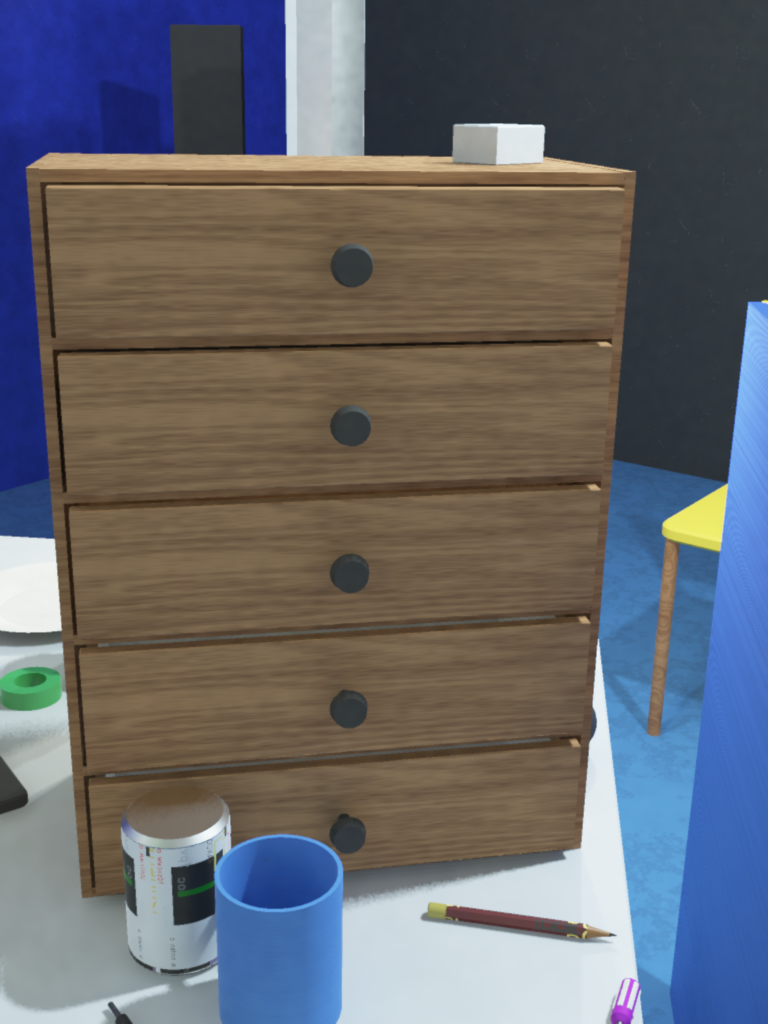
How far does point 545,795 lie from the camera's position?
3.112 ft

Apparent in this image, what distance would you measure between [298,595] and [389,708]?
0.117 metres

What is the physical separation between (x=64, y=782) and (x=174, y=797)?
0.856 feet

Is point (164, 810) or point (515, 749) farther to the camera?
point (515, 749)

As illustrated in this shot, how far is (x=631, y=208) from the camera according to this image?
0.820m

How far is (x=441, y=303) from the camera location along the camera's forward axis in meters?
0.805

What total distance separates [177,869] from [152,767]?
96 mm

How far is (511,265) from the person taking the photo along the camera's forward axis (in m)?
0.806

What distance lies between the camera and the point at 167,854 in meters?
0.799

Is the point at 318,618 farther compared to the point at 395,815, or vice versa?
the point at 395,815

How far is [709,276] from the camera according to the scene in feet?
13.232

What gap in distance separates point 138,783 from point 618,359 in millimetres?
461

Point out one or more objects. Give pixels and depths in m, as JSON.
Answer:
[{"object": "pencil", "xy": [515, 921], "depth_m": 0.884}]

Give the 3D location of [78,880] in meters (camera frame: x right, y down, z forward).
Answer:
(-0.236, 0.285, 0.935)

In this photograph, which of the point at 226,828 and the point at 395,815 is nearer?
the point at 226,828

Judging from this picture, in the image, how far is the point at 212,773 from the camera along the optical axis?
892mm

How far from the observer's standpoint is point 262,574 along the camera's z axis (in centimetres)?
84.4

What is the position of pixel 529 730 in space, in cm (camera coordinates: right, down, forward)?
(11.2, 16.8, 92.6)
